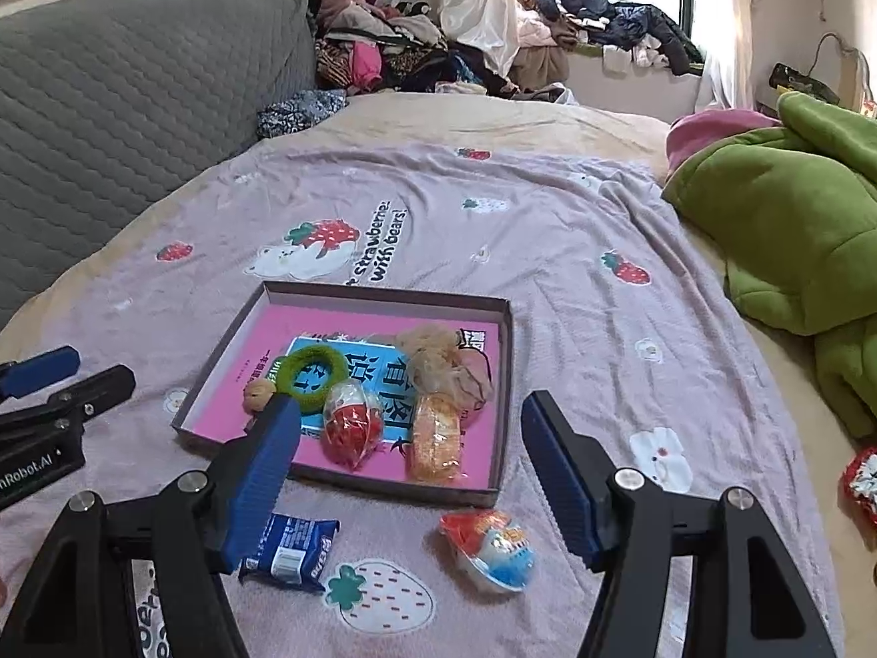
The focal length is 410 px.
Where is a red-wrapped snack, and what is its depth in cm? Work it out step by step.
Location: (352, 414)
Opposite edges: (324, 408), (379, 440)
Apparent size = sqrt((379 - 324)**2 + (440 - 408)**2) = 64 px
Real size ~ 5.3 cm
Depth = focal length * real size / apparent size = 410 * 5.3 / 64 = 34.0 cm
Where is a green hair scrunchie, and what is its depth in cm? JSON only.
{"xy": [311, 402], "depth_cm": 36.6}
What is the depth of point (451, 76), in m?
1.756
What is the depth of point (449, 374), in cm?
34.1
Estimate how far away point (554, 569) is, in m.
0.240
